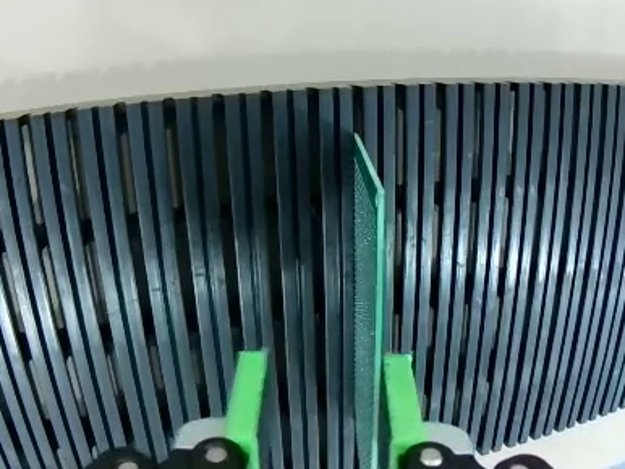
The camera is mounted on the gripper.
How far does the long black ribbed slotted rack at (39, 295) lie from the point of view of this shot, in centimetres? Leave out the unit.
18.9
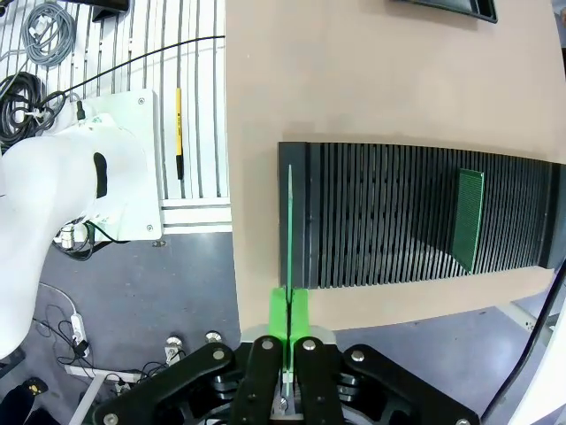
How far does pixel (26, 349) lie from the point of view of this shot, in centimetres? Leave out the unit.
136.7
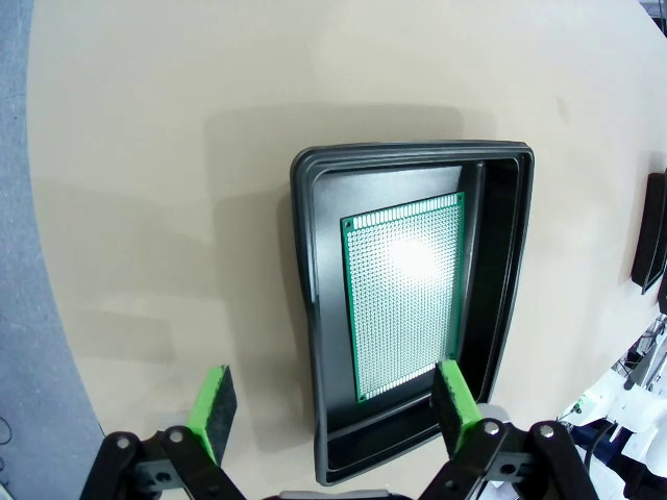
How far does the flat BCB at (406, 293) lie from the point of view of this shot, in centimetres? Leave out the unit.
21.2
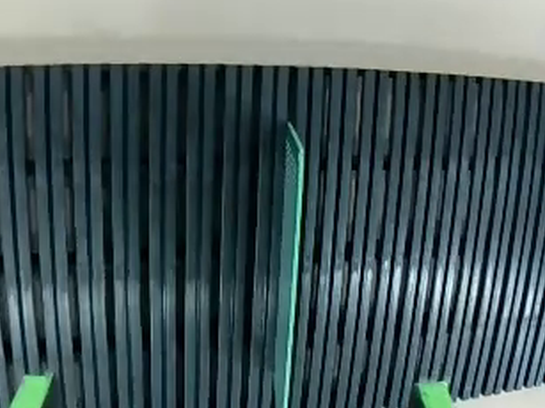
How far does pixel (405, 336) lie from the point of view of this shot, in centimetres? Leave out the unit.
32.2
